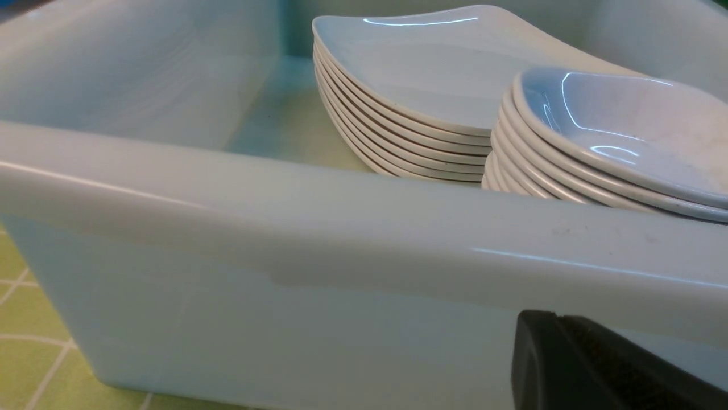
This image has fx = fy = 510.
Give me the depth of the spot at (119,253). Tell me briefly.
In camera coordinates, the spot at (119,253) has a depth of 151 millimeters.
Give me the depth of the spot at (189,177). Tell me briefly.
In camera coordinates, the spot at (189,177) has a depth of 117 millimeters.
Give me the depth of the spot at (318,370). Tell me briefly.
In camera coordinates, the spot at (318,370) has a depth of 182 millimeters.
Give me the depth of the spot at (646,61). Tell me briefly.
In camera coordinates, the spot at (646,61) has a depth of 393 millimeters.
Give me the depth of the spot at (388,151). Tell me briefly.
In camera coordinates, the spot at (388,151) has a depth of 342 millimeters.
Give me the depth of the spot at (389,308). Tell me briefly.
In camera coordinates, the spot at (389,308) has a depth of 148 millimeters.
